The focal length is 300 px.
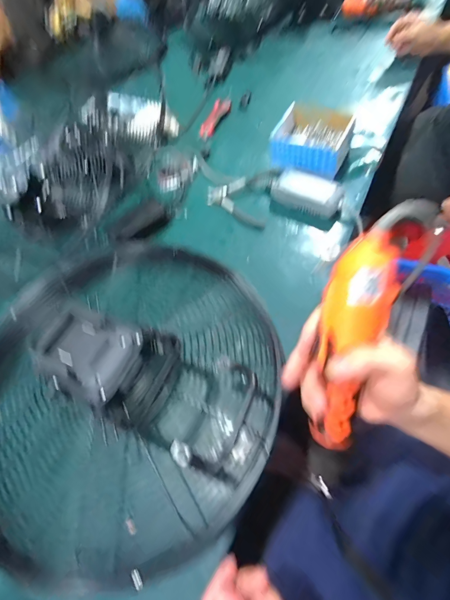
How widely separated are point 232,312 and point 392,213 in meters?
0.268

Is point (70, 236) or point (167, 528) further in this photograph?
point (70, 236)

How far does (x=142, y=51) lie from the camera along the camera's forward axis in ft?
3.285

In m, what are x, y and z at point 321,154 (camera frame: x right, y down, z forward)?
(0.173, -0.262, 0.535)

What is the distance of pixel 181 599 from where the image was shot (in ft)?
0.984

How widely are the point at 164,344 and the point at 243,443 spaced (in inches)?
7.00

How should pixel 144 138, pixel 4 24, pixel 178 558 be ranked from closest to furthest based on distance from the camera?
pixel 178 558
pixel 144 138
pixel 4 24

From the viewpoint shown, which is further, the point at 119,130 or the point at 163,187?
the point at 119,130

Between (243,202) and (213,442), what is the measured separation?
16.34 inches

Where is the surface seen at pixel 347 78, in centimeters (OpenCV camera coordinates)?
(44.8, -80.6, 108.3)

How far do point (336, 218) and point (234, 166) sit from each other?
0.255 meters

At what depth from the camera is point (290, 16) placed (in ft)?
3.313

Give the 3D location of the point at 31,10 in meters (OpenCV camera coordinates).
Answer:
(-0.731, -1.093, 1.121)

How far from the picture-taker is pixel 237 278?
459 mm

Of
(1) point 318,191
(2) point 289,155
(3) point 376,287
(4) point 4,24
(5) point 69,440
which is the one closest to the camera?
(3) point 376,287

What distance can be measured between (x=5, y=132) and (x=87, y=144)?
1.085 feet

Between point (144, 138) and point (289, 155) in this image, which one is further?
point (144, 138)

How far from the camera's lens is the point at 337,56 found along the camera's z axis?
103.7 centimetres

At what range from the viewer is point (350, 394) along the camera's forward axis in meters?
0.258

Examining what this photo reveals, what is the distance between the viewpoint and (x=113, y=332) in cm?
34.2

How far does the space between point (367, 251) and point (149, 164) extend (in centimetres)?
60.0

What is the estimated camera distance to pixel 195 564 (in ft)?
1.024

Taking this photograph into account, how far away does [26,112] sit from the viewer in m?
0.845
